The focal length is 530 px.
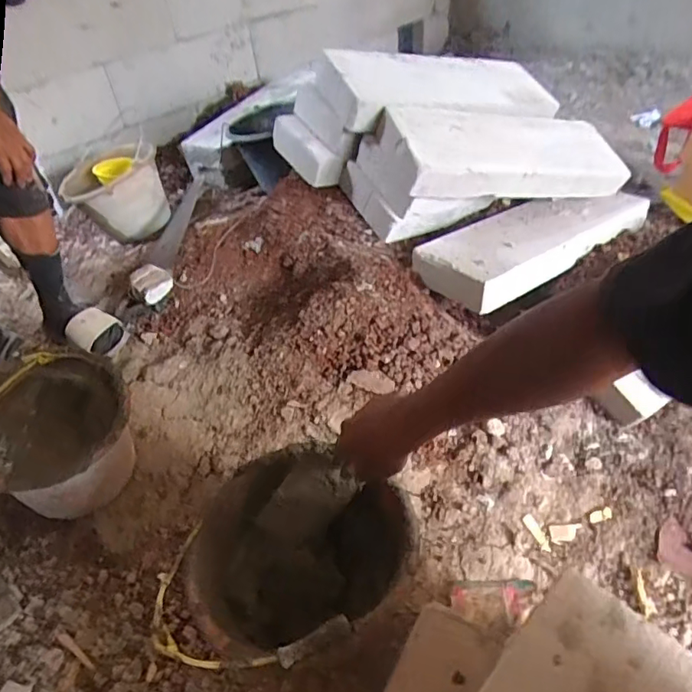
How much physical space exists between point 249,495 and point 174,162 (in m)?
1.292

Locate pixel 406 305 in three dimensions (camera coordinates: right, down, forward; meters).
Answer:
(0.111, -0.075, 0.982)

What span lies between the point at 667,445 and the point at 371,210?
0.682 metres

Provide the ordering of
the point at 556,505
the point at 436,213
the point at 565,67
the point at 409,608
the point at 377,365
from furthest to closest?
the point at 565,67
the point at 436,213
the point at 377,365
the point at 556,505
the point at 409,608

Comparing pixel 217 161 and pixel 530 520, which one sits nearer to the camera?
pixel 530 520

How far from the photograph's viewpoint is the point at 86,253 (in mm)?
1439

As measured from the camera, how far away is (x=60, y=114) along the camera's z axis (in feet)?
4.702

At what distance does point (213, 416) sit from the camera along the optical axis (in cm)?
97.6

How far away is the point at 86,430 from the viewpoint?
0.792 metres

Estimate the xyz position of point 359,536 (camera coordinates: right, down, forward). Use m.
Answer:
(0.018, 0.249, 0.692)

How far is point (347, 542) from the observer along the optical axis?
69.4cm

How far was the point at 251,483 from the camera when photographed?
69.0 cm

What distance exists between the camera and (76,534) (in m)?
0.863

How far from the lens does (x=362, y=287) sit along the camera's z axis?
101.3cm

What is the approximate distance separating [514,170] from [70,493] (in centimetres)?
97.3

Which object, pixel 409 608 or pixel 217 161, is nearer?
pixel 409 608

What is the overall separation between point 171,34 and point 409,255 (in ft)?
3.276

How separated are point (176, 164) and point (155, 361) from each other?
0.846 metres

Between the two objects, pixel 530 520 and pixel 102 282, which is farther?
pixel 102 282

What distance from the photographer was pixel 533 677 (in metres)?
0.539

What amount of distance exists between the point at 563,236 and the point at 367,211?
0.401 metres

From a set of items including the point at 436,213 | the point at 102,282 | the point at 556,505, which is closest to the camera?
the point at 556,505

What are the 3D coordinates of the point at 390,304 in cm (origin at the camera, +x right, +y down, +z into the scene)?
(8.4, -7.8, 98.9)
